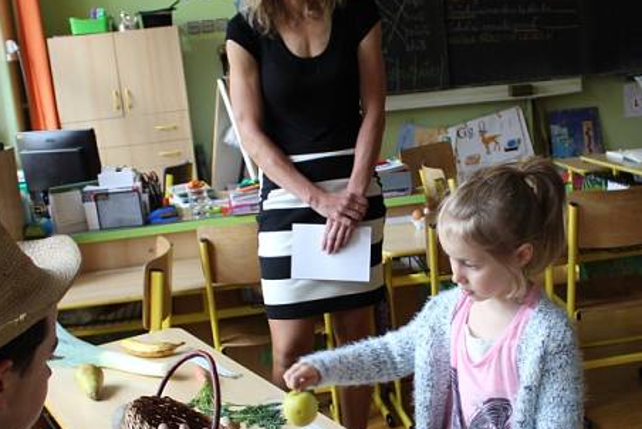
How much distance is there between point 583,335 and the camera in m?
4.17

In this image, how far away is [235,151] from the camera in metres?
4.60

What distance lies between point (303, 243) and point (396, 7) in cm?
366

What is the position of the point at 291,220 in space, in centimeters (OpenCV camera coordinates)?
(-8, 2, 240)

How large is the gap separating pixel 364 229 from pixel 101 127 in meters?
3.33

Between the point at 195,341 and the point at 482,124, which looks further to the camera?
the point at 482,124

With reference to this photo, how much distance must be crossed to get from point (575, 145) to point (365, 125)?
13.2 ft

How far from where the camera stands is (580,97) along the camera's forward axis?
6054 mm

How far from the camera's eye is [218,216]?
3498 millimetres

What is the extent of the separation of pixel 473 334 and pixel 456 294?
99 millimetres

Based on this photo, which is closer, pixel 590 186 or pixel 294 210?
pixel 294 210

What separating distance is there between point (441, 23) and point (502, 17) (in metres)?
0.42

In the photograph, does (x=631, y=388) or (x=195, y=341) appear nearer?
(x=195, y=341)

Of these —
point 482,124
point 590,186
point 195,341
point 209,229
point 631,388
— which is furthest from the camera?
point 482,124

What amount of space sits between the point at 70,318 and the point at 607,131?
4.20m

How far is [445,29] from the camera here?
5.76m

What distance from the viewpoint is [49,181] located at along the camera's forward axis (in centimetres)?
377

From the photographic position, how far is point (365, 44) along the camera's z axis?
7.83 ft

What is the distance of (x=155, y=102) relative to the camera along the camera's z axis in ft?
17.5

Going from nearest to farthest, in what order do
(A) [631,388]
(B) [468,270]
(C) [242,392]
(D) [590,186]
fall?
1. (B) [468,270]
2. (C) [242,392]
3. (A) [631,388]
4. (D) [590,186]

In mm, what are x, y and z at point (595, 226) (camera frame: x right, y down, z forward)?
(1030, 44, 3218)

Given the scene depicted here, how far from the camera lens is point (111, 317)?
3.29m

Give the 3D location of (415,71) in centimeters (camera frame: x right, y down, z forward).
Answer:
(62, -93, 577)
